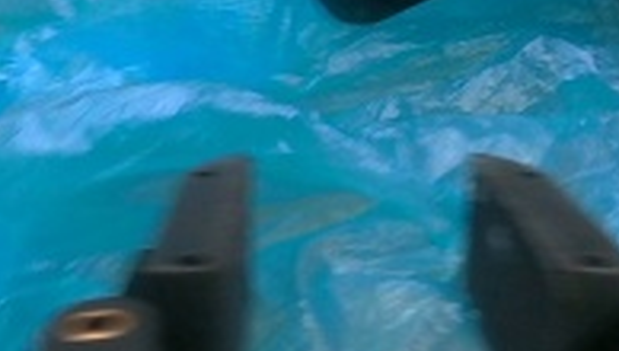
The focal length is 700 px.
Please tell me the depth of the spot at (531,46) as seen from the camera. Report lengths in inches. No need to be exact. It's about 6 inches away.
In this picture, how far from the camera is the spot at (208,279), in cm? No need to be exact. About 7 centimetres.
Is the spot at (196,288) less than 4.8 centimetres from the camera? no
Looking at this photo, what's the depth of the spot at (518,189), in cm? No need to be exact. 9 centimetres from the camera.
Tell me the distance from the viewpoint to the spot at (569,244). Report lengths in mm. Depth: 80 millimetres.
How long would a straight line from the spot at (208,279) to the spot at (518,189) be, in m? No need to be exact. Straight line: 0.04 metres.
